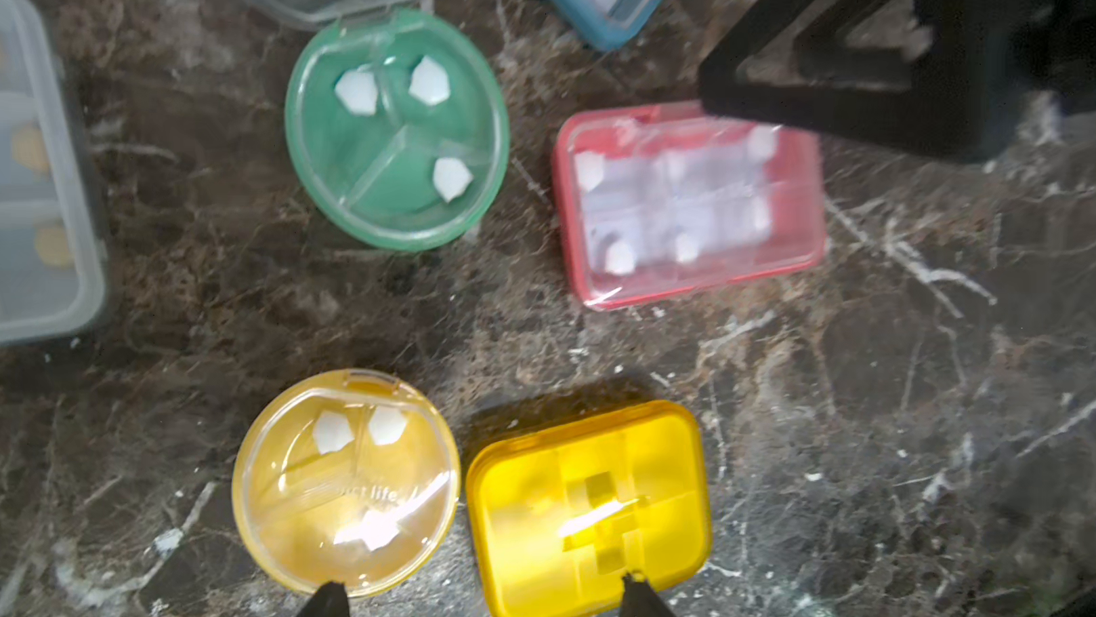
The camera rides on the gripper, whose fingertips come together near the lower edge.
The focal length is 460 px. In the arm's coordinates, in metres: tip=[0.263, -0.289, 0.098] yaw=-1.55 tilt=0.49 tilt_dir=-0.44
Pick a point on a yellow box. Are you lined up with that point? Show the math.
Yellow box: pixel (589, 498)
Spot straight below the gripper: (434, 494)
Gap right in the picture ~ 0.059 m
Gap up in the picture ~ -0.005 m
Picture right, in the arm's axes = (cos(yaw), sin(yaw)) = (cos(-1.55), sin(-1.55)) = (0.021, -1.000)
Picture up, in the arm's axes = (-sin(yaw), cos(yaw)) = (1.000, 0.021)
Move = gap right * picture right + gap up * picture up = 0.059 * (0.021, -1.000) + (-0.005) * (1.000, 0.021) = (-0.004, -0.059) m
Target = tip + move = (0.263, -0.289) + (-0.004, -0.059) = (0.259, -0.348) m
Distance to move = sqrt((-0.004)**2 + (-0.059)**2) = 0.059 m
Lined up (within 0.02 m)? 0.059 >= 0.02, so no
